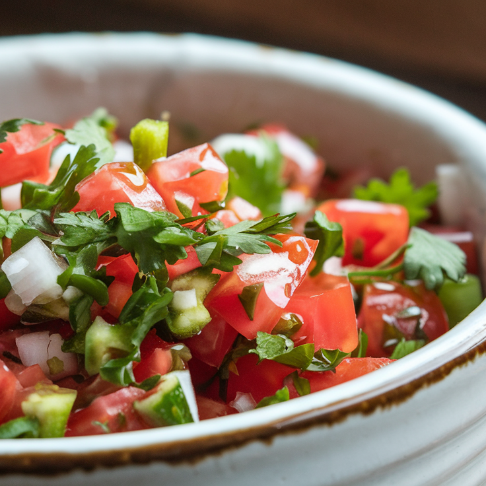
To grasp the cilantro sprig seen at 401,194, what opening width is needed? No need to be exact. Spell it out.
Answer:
thirteen millimetres
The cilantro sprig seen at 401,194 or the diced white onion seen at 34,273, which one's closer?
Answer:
the diced white onion
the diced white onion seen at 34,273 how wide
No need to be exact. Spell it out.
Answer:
ten millimetres
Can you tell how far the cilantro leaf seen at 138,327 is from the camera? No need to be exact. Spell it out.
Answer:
one hundred sixty-eight millimetres
